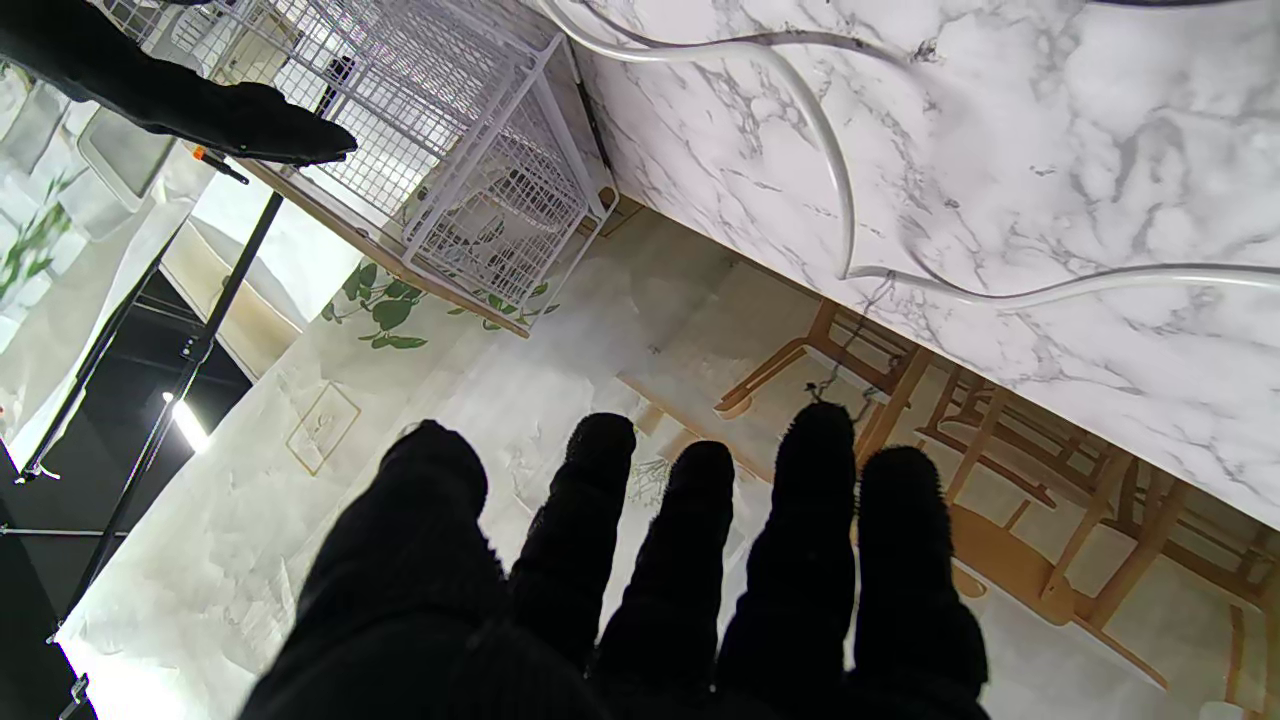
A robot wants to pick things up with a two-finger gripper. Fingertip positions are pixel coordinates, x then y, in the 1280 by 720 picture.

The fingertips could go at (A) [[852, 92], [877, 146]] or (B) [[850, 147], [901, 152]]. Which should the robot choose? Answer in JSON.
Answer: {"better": "B", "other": "too_narrow"}

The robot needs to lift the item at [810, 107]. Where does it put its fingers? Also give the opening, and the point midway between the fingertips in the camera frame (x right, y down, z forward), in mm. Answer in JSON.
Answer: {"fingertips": [[847, 158], [909, 154]], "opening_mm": 34, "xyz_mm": [111, -101, 243]}

